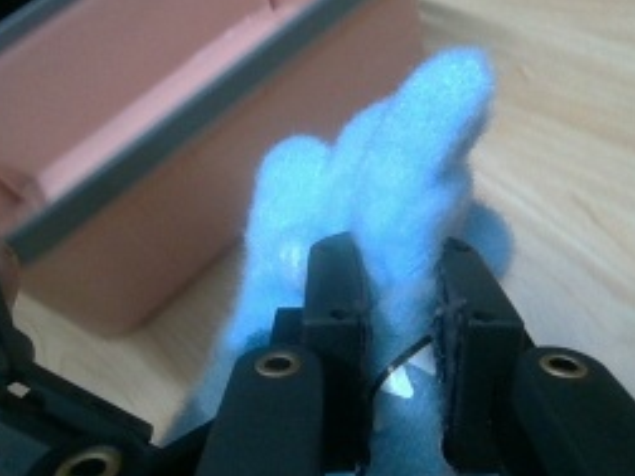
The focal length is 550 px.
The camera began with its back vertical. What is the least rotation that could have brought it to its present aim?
49 degrees.

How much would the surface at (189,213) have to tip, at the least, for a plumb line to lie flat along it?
6 degrees.

